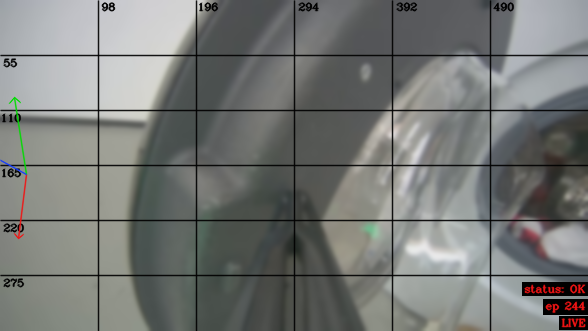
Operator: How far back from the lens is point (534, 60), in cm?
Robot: 28.4 cm
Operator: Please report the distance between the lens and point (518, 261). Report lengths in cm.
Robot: 38.4 cm
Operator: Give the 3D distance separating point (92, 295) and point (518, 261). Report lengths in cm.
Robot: 88.5 cm
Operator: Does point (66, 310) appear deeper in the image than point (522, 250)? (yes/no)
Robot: yes
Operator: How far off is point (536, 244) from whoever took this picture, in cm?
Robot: 39.0 cm
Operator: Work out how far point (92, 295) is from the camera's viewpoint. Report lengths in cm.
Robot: 48.3 cm
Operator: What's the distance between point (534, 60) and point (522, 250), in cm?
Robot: 33.8 cm
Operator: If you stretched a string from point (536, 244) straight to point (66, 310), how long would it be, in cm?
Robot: 98.3 cm
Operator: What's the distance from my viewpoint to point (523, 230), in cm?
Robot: 40.7 cm
